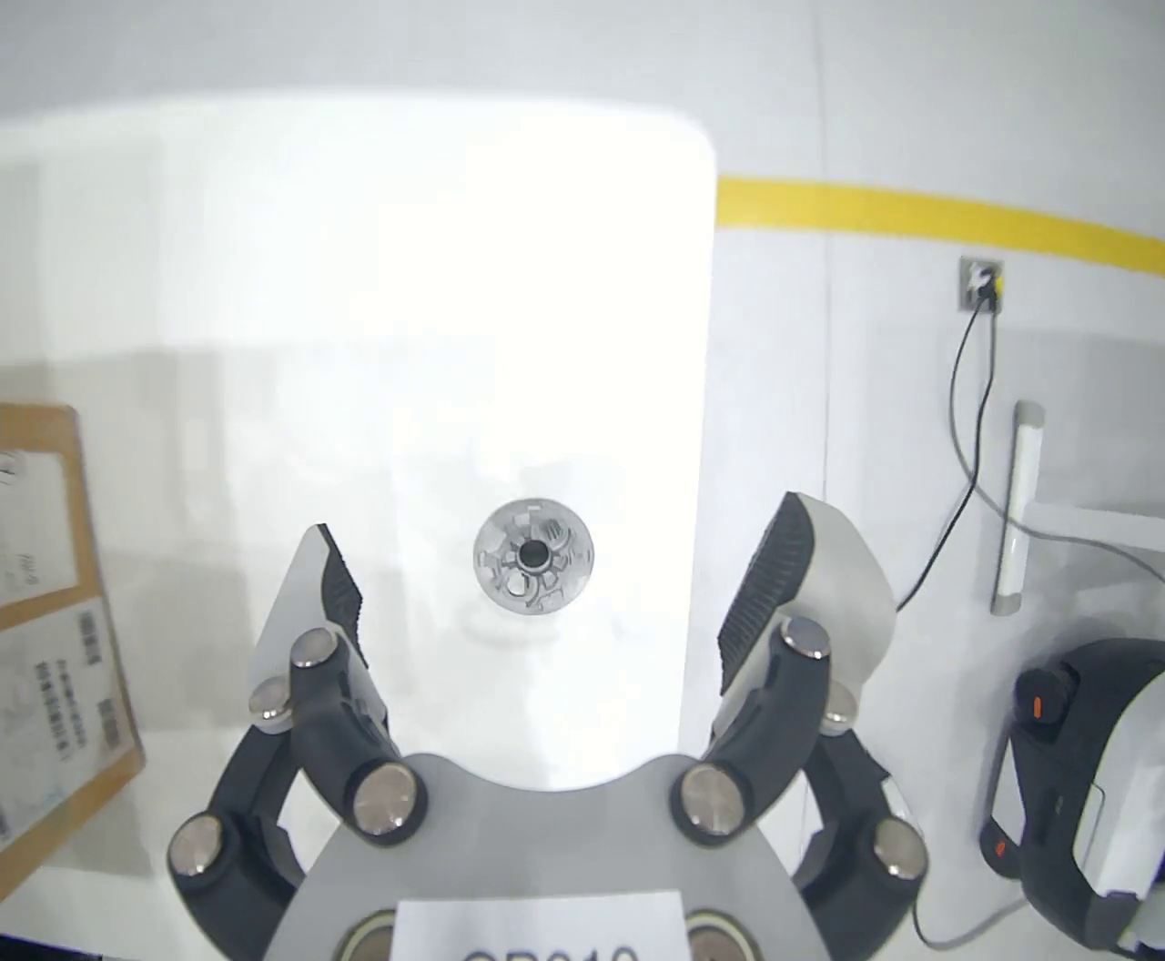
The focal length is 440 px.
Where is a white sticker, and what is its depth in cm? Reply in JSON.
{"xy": [541, 929], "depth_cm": 4.5}
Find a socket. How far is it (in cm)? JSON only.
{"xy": [974, 280], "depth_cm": 85.3}
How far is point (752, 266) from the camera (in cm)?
80.2
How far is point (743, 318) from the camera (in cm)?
80.1
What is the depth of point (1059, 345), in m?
0.92
